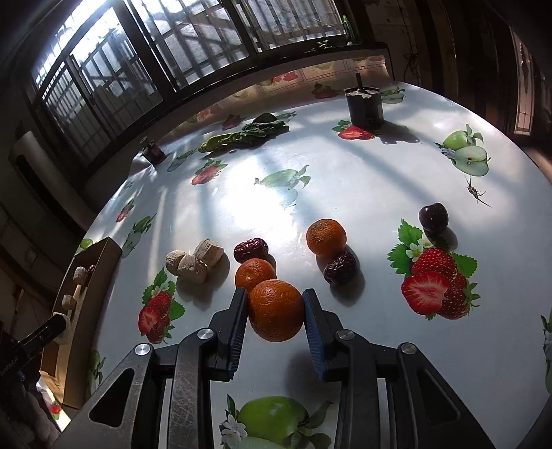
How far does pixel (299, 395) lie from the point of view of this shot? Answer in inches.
Approx. 4.4 in.
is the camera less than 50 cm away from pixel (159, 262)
Yes.
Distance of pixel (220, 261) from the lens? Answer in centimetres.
Approx. 21.2 cm.
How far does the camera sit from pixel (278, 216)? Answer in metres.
Approx. 0.223 m.
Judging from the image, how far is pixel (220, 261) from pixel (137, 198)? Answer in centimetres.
Approx. 39.9 cm.
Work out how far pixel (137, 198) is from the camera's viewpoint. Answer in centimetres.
Approx. 45.3 cm.
